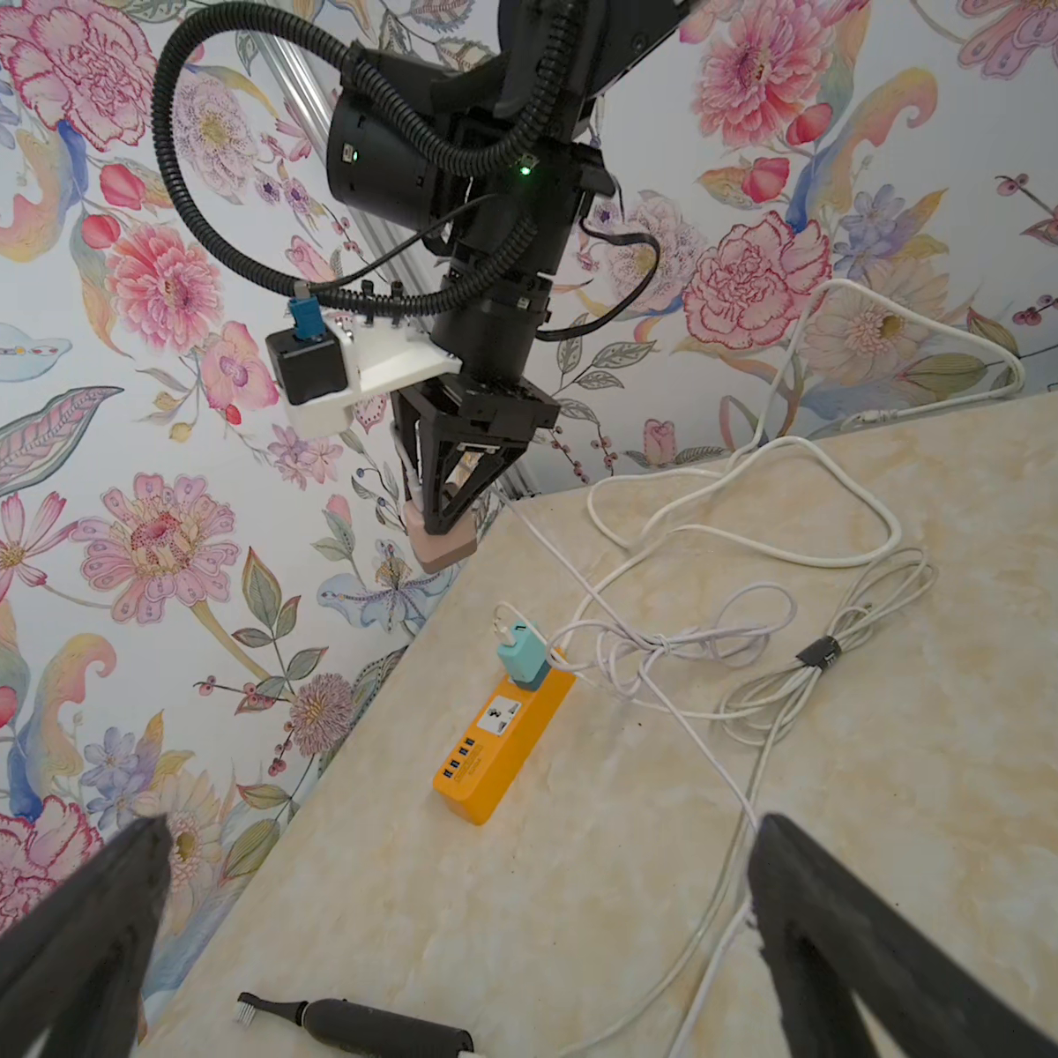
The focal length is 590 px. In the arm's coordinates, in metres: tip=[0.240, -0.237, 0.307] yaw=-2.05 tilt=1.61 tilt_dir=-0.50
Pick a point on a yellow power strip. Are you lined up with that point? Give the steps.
Yellow power strip: at (484, 762)
Going straight down, the gripper lands: below the image
Gap right in the image ~ -0.131 m
Gap up in the image ~ 0.307 m
Image right, in the arm's axes = (cos(yaw), sin(yaw)) = (cos(-2.05), sin(-2.05)) = (-0.461, -0.887)
Image up, in the arm's axes = (-sin(yaw), cos(yaw)) = (0.887, -0.461)
Move = gap right * image right + gap up * image up = -0.131 * (-0.461, -0.887) + 0.307 * (0.887, -0.461) = (0.333, -0.025) m
New position = tip + move = (0.240, -0.237) + (0.333, -0.025) = (0.573, -0.262) m
Length of the move = sqrt(0.333**2 + (-0.025)**2) = 0.334 m
Lined up (within 0.02 m)? 0.334 >= 0.02, so no
